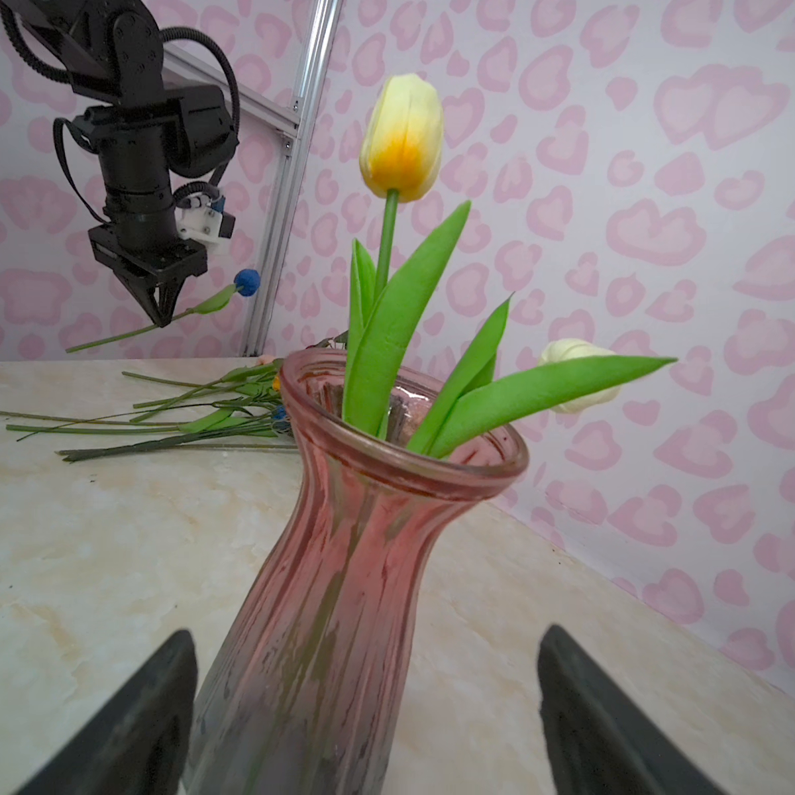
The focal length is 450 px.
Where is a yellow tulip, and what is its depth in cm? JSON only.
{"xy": [401, 150], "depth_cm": 17.6}
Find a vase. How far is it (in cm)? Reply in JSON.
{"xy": [299, 693], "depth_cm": 17.5}
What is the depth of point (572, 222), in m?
0.570
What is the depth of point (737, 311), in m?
0.479
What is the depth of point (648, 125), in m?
0.517
